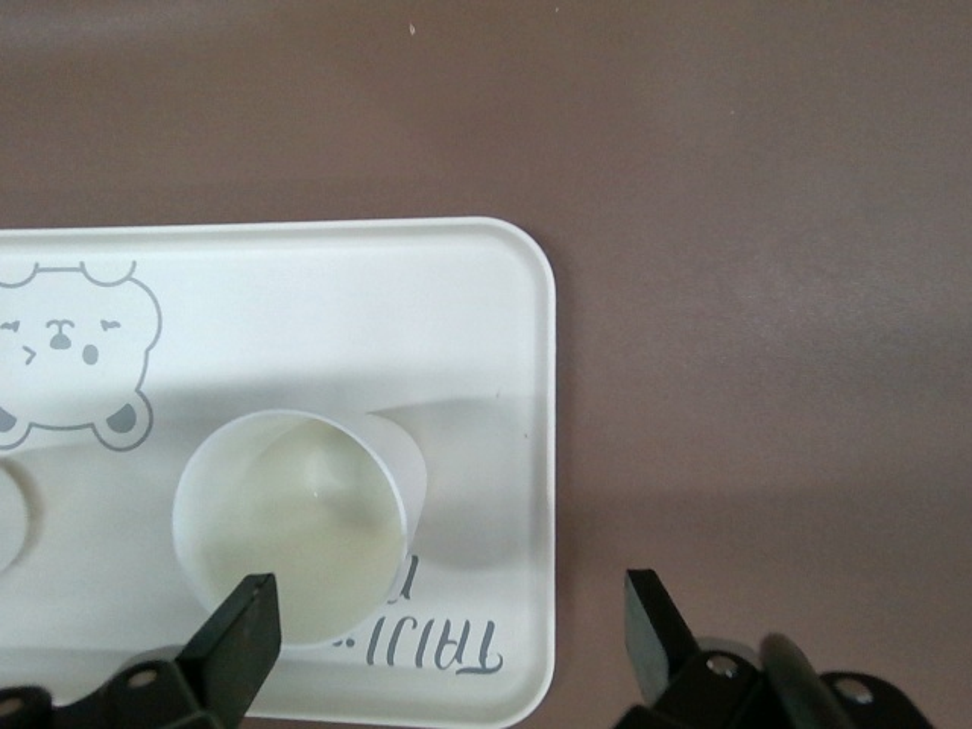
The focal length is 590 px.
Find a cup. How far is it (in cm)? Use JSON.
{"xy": [306, 497], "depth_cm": 26.7}
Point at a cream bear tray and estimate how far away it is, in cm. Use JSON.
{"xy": [146, 334], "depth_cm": 27.6}
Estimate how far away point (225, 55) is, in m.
0.272
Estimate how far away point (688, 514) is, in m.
0.255
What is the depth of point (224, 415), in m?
0.273
